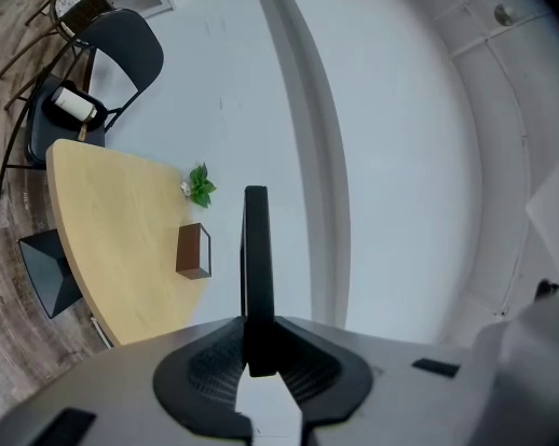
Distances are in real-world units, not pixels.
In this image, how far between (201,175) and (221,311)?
824 millimetres

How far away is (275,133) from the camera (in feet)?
2.631

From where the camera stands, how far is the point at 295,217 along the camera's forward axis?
889 mm

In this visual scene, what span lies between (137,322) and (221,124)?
902mm

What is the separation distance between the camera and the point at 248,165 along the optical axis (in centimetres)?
80.3

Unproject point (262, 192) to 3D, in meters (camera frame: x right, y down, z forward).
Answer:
(-0.012, -0.022, 0.116)

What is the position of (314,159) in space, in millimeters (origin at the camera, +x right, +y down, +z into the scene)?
(191, -340, 859)

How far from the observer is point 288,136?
81.6cm

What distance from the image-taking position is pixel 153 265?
1.350 feet

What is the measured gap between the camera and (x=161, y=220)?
0.504 m

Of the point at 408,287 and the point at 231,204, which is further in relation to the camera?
the point at 408,287

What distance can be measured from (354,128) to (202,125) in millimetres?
752

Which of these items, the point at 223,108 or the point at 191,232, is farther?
the point at 223,108

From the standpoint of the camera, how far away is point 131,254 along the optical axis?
1.064ft

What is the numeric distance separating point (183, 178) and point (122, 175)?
16.87 inches

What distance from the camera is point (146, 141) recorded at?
26.62 inches

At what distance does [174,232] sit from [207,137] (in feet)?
1.676

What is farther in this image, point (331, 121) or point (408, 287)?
point (408, 287)

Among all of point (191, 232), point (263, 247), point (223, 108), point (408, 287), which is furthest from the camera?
point (408, 287)

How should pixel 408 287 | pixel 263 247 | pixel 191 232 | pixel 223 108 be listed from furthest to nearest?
pixel 408 287 > pixel 223 108 > pixel 191 232 > pixel 263 247

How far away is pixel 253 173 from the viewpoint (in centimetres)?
81.4

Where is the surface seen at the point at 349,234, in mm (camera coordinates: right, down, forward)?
(349, 53, 796)

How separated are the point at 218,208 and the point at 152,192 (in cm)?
36.1
